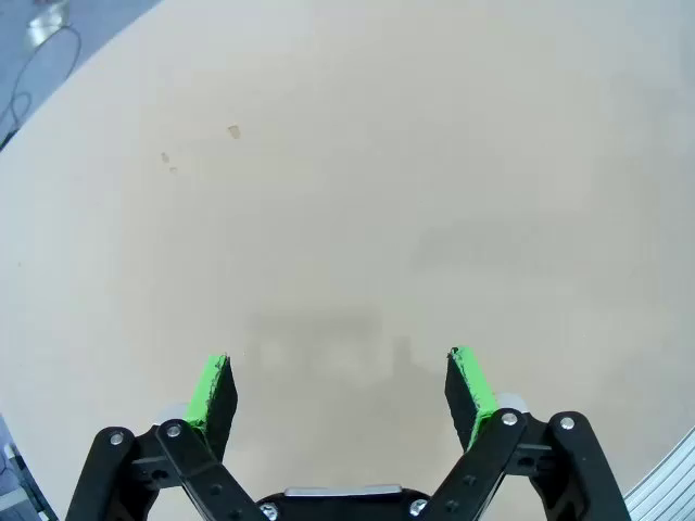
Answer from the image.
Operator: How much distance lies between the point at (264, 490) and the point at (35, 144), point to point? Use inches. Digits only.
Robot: 15.3
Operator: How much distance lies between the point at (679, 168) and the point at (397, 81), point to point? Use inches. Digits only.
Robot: 9.7
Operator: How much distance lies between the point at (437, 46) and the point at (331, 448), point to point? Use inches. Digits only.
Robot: 11.9
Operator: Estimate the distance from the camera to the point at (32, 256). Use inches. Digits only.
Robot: 11.3
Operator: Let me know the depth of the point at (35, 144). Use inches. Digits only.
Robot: 11.6
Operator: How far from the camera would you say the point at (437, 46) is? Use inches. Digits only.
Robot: 10.3
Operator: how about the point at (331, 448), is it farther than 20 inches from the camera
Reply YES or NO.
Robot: NO
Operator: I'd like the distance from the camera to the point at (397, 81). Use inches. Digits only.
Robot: 10.3
